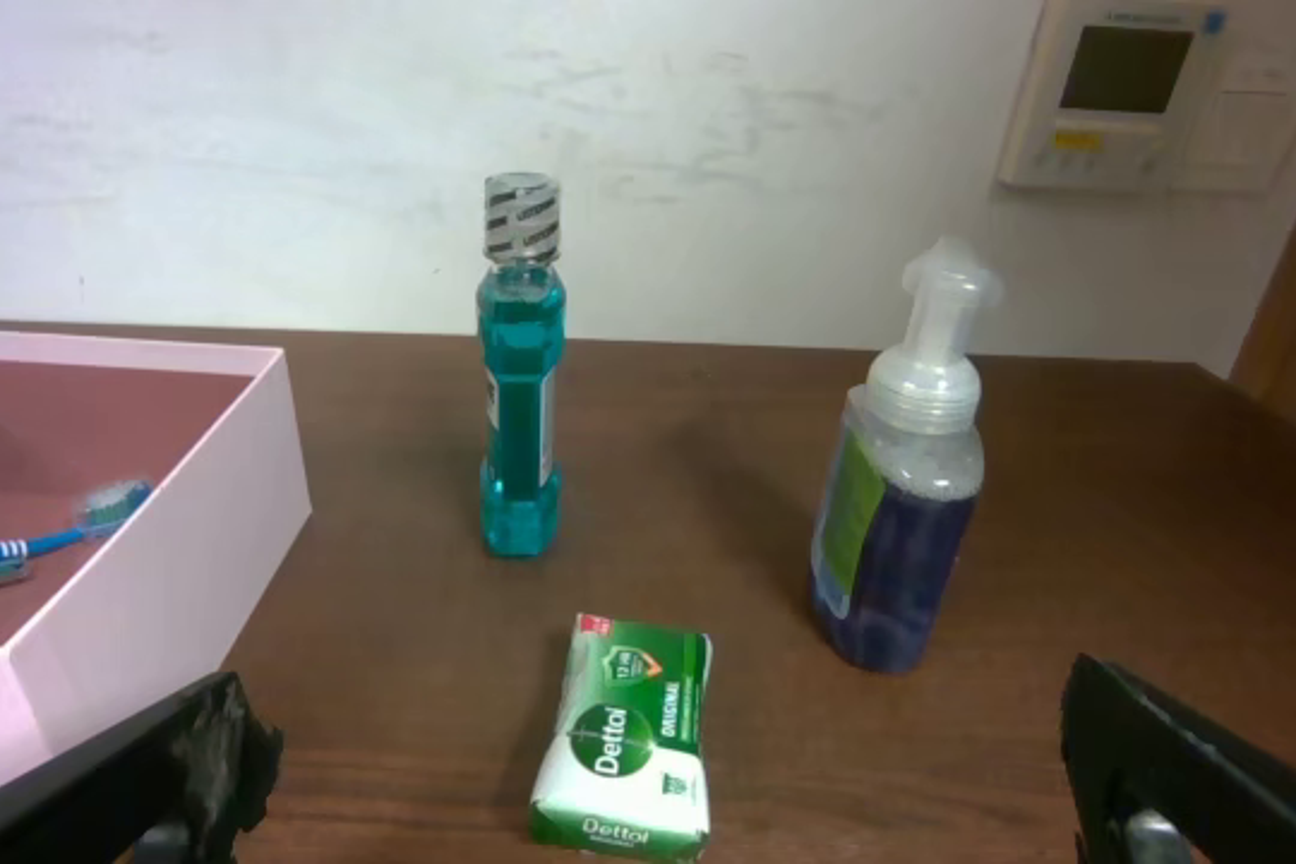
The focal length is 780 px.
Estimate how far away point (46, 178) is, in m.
0.548
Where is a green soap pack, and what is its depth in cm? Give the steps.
Location: (620, 793)
Edges: (556, 727), (700, 751)
Apparent size = √((700 - 556)² + (751 - 727)²) = 146 px
Actual size ≈ 4.9 cm
Depth = focal length × actual size / apparent size = 780 × 4.9 / 146 = 26.2 cm
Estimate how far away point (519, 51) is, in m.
0.522
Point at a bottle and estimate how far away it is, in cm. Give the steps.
Location: (908, 471)
Edges: (840, 437), (982, 472)
Apparent size = √((982 - 840)² + (472 - 437)²) = 146 px
Actual size ≈ 5.6 cm
Depth = focal length × actual size / apparent size = 780 × 5.6 / 146 = 29.9 cm
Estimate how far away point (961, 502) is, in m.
0.294
